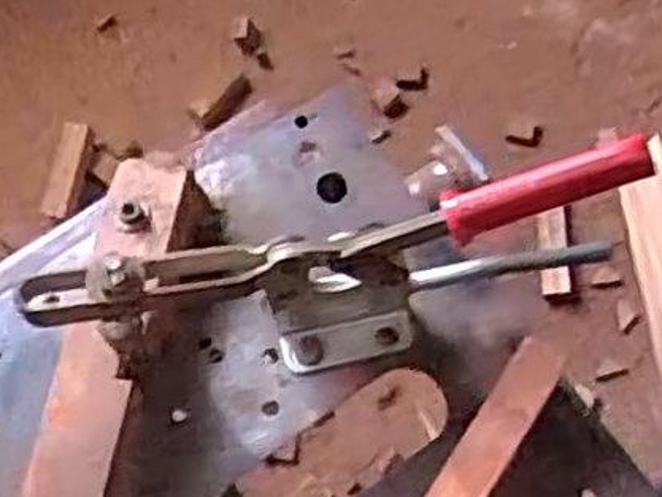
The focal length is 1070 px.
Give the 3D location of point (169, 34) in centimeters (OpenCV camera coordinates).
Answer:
(-23.9, -31.7, 159.9)

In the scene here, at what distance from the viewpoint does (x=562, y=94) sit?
153.6cm

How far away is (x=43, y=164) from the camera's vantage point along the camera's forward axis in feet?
4.93

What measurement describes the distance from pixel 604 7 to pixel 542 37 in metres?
0.10

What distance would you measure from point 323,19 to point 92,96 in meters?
0.36

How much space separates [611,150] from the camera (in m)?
0.46

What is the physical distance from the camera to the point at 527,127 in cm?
151.8

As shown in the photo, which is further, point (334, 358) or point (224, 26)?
point (224, 26)

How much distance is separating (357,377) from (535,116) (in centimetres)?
104.0

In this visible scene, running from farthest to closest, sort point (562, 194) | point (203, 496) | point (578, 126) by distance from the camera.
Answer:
point (578, 126) → point (203, 496) → point (562, 194)

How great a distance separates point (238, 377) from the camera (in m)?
0.56

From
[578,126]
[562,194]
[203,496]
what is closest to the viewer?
[562,194]

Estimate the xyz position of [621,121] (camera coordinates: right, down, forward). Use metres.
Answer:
(0.415, -0.181, 1.514)

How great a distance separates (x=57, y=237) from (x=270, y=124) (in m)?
0.14

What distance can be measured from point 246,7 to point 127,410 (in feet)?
3.91

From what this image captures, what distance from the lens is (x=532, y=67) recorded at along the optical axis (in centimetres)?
155.5

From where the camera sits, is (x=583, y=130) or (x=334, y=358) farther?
(x=583, y=130)

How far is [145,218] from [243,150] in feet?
0.28

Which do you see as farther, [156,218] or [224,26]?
[224,26]

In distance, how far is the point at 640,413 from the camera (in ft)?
4.40

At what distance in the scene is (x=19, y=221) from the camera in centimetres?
147.4

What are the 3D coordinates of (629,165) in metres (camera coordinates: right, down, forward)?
(0.128, -0.035, 0.453)

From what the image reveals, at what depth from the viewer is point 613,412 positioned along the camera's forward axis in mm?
1344
